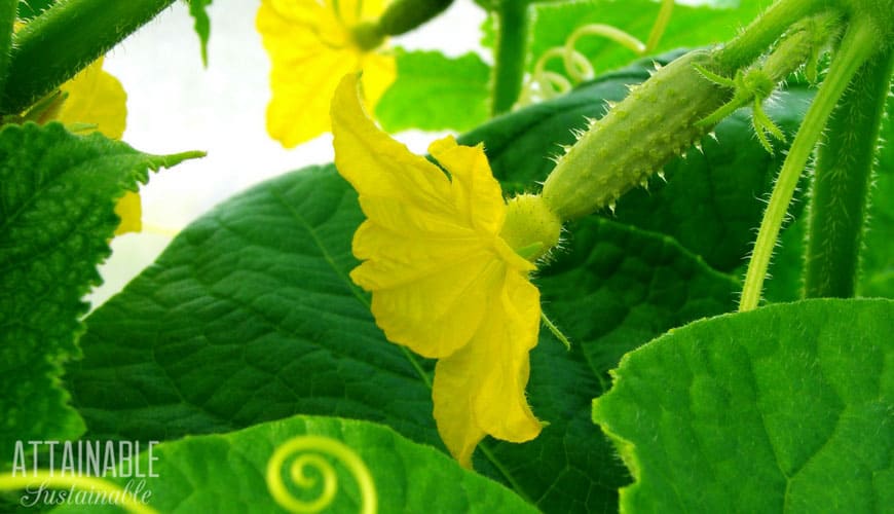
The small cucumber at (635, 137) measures 0.008 meters across.
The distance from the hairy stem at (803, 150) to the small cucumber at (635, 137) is 0.018 meters.
